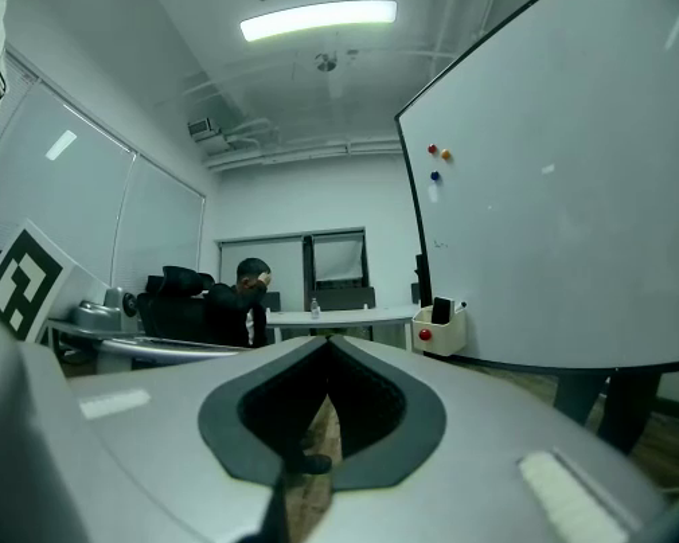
Which is further off, the spot at column 303, row 116 or the spot at column 426, row 210?

the spot at column 303, row 116

Please compute the straight-line distance between the spot at column 429, row 324 and the spot at column 238, row 105.

3.16 meters

Next: the spot at column 429, row 324 or the spot at column 268, row 145, which is closer to the camera?

the spot at column 429, row 324

Tell me the distance between the camera and the spot at column 285, row 241.

2.66 meters

Let me check the distance from the spot at column 426, row 210 to the spot at column 285, row 241.

2.30 meters

how far away is the spot at column 303, row 116 from the spot at column 371, row 227

1.85 meters

If I'm looking through this camera, how far away is the spot at column 238, row 105?

1.97 meters

